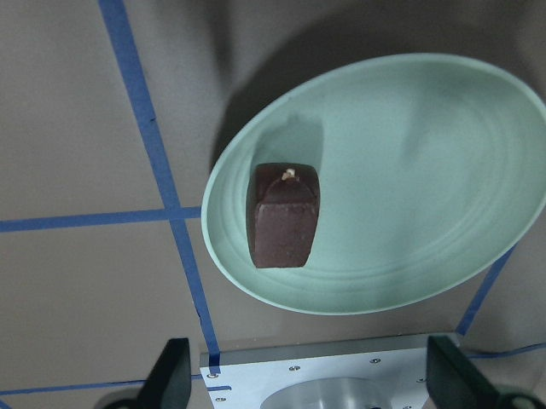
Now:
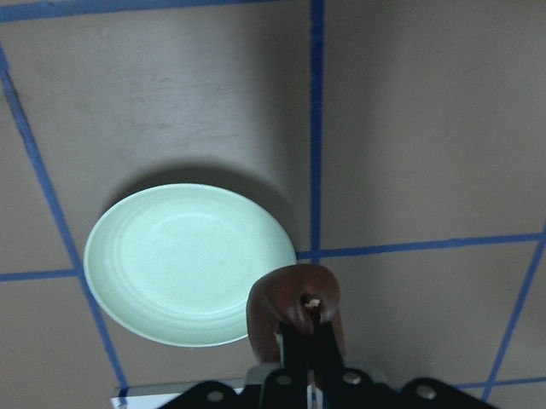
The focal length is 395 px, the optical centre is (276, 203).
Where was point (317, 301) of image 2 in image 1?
moved
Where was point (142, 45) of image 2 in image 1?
out of view
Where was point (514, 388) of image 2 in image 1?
out of view
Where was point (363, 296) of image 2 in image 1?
out of view
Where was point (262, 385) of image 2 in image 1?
on the gripper
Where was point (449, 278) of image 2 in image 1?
out of view
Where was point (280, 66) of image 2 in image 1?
out of view
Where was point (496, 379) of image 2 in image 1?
out of view
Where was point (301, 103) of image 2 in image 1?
out of view
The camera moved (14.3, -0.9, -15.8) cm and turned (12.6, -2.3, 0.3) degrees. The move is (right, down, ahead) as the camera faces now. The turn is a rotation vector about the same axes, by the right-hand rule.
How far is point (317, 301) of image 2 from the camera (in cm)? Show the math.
Match in image 1: it moved, so can't triangulate
Estimated depth ≈ 14.5 cm
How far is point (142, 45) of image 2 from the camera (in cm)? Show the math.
Match in image 1: out of view, so can't triangulate
Estimated depth ≈ 29.3 cm
